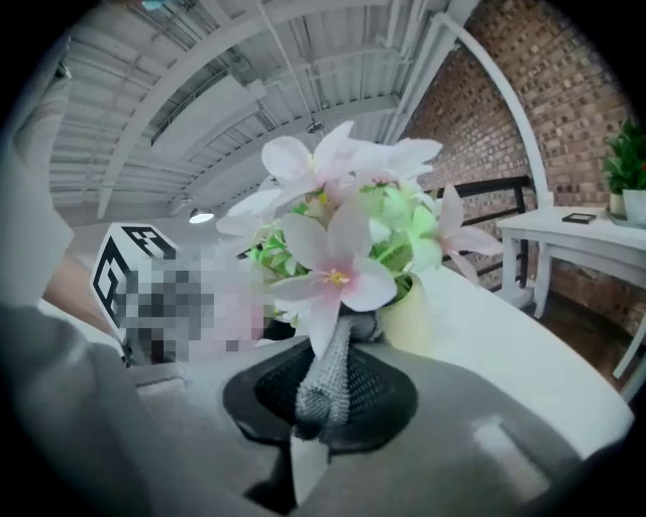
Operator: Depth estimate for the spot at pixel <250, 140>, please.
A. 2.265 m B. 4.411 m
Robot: A
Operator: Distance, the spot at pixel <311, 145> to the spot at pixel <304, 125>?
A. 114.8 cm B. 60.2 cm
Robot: A
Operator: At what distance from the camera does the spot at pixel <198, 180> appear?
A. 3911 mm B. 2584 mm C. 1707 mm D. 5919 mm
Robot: B
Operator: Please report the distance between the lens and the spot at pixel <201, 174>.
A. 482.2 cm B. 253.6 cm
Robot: B
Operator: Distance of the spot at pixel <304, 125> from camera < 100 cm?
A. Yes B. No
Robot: B
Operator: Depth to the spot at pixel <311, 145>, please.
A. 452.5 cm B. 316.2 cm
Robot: B
